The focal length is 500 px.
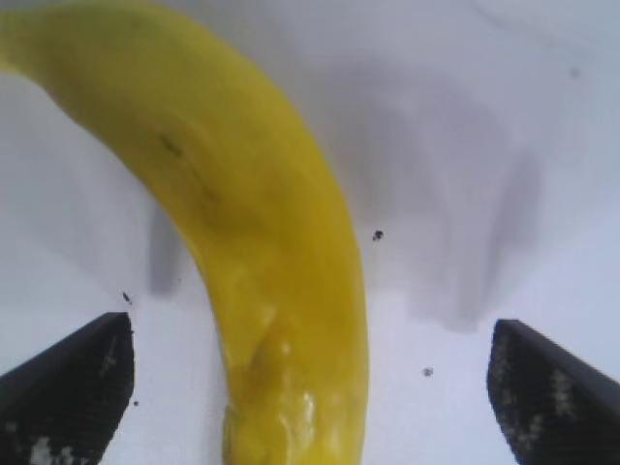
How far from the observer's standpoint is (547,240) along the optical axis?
0.14 metres

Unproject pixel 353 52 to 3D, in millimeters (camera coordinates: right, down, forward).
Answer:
(11, -45, 131)

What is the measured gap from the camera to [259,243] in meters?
0.11

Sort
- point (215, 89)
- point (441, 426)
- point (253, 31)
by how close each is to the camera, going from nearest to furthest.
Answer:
point (215, 89) < point (253, 31) < point (441, 426)

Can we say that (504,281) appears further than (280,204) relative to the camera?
Yes

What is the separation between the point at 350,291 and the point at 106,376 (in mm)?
56

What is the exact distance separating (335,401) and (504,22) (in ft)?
0.35

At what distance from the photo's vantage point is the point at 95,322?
110mm

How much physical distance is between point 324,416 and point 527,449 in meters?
0.04

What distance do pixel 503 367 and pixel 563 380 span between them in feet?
0.08

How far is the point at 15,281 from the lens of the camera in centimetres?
14.0

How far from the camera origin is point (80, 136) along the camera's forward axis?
0.435 feet

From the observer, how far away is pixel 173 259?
0.14 m

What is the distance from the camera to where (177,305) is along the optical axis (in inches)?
5.64

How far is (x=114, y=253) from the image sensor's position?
5.49 inches

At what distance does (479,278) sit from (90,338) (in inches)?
4.08

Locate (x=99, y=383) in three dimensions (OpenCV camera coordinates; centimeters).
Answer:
(-4.4, 3.3, 10.3)

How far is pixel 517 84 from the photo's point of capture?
0.442 feet

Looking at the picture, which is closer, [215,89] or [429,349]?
[215,89]

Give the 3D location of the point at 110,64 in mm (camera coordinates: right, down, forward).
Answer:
(-42, -33, 105)

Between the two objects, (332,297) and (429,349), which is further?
(429,349)

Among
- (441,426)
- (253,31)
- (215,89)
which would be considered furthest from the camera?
(441,426)

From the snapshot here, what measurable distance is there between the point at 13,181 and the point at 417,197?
4.33 inches
